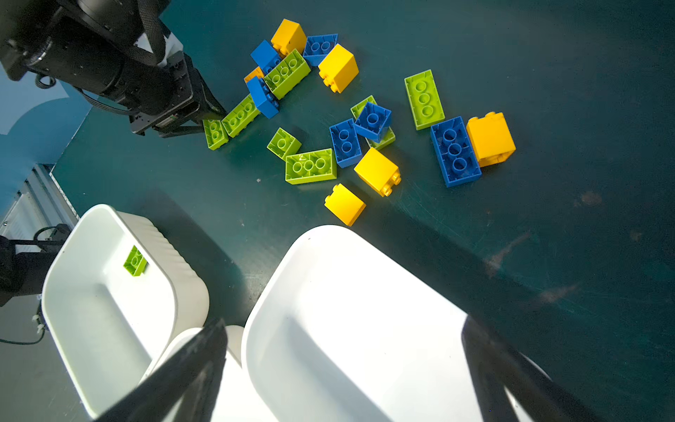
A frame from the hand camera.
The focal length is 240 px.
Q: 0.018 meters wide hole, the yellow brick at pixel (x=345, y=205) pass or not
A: no
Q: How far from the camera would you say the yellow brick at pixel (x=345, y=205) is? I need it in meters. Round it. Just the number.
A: 0.28
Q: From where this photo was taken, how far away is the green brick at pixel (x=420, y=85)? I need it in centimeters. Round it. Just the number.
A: 29
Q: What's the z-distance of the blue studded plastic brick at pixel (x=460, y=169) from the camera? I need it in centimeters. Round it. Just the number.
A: 25
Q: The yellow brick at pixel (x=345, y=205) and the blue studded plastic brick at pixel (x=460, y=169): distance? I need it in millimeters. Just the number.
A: 130
